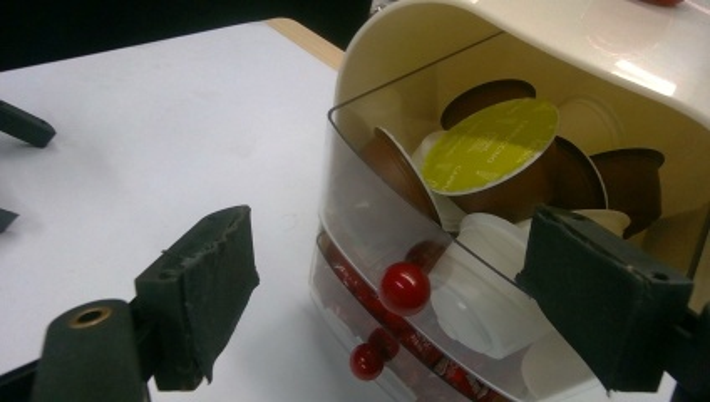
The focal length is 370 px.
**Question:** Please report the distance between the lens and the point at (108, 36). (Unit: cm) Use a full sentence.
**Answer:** The distance from the camera to the point at (108, 36) is 47.6 centimetres.

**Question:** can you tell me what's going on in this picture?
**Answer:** A gripper's dark jaws are reaching toward a cream container with clear-fronted drawers and red knobs, holding what look like coffee capsules, on a white table.

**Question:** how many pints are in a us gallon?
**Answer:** 8 pints

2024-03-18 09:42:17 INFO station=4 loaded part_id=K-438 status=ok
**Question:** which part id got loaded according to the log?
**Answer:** The part id loaded was K-438.

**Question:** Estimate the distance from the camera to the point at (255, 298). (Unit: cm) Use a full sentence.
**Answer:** From the viewpoint of this photo, the point at (255, 298) is 25.2 centimetres away.

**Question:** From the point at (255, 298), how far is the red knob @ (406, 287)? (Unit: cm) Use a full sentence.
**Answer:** As the crow flies, the point at (255, 298) to the red knob @ (406, 287) is 16.4 centimetres.

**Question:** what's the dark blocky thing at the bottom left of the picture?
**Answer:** It's one of the gripper's jaws.

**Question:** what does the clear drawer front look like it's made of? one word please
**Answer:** plastic

